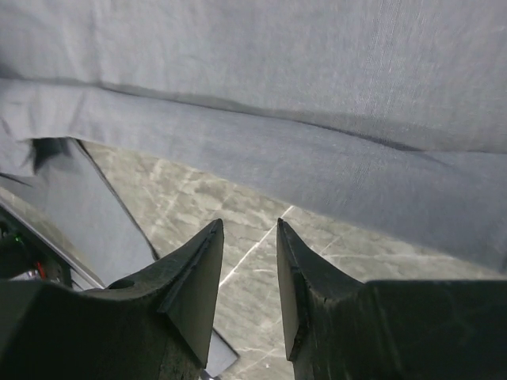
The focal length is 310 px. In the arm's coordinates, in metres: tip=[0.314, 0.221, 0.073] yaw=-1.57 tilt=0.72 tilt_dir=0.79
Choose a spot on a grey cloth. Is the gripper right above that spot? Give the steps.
Grey cloth: pixel (372, 128)
Spot straight below the gripper: (298, 190)
Offset right in the image: about 0.038 m
Offset up in the image: about 0.041 m
Image right, in the arm's axes = (cos(yaw), sin(yaw)) = (cos(-1.57), sin(-1.57)) = (0.001, -1.000)
Image up, in the arm's axes = (-sin(yaw), cos(yaw)) = (1.000, 0.001)
Move = offset right * image right + offset up * image up = 0.038 * (0.001, -1.000) + 0.041 * (1.000, 0.001) = (0.041, -0.038) m
New position = tip + move = (0.314, 0.221) + (0.041, -0.038) = (0.355, 0.183) m
Distance to move = sqrt(0.041^2 + (-0.038)^2) = 0.056 m
Lined up (within 0.02 m)? 0.056 >= 0.02, so no
